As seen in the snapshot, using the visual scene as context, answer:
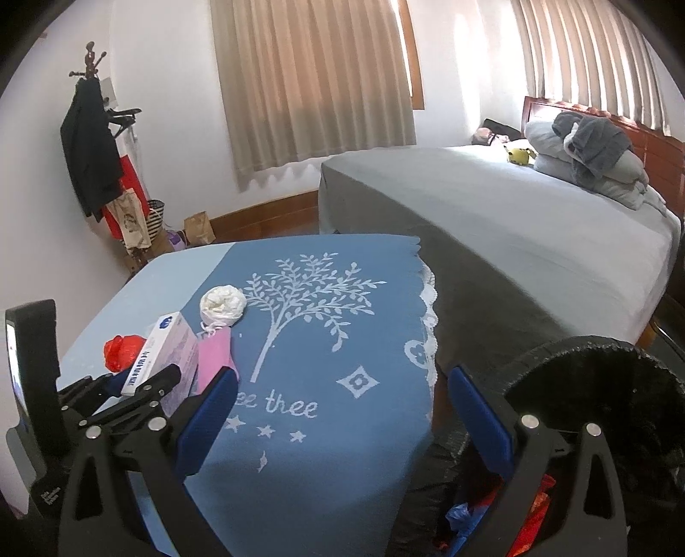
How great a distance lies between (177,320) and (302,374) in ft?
0.42

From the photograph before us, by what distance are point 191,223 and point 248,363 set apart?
2.08 meters

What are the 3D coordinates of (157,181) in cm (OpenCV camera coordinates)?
(-150.9, -89.7, 160.0)

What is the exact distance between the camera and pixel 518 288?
37.9 centimetres

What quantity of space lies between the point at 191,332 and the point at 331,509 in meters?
0.20

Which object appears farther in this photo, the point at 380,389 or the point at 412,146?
the point at 412,146

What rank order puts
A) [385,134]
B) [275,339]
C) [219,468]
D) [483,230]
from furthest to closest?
[385,134]
[483,230]
[275,339]
[219,468]

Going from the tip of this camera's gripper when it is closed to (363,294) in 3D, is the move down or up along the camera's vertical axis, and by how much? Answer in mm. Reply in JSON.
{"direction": "up", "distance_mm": 34}

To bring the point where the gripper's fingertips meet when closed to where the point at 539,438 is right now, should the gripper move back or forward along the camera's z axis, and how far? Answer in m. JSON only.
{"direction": "back", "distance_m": 0.076}

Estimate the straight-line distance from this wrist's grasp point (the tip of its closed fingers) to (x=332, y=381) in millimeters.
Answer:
90

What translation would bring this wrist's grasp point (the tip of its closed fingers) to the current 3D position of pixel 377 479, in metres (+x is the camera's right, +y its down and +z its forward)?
(0.021, 0.086, 0.010)

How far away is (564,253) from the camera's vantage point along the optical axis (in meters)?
0.37

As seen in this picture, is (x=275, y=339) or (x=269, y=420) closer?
(x=269, y=420)

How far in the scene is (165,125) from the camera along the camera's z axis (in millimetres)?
1373

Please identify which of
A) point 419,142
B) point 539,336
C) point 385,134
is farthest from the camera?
point 419,142

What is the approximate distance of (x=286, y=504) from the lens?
0.13 metres

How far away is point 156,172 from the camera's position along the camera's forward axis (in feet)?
5.11

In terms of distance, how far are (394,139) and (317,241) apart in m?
2.03

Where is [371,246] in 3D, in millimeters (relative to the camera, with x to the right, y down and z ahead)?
(41, -69, 391)

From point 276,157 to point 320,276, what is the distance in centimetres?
185.3

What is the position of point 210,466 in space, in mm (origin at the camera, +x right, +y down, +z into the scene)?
(-103, 135, 151)

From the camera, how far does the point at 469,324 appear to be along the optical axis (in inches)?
21.39

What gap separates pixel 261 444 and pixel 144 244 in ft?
5.03

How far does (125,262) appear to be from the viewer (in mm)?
1345

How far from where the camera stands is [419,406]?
0.18 metres

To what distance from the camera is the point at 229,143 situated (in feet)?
5.48
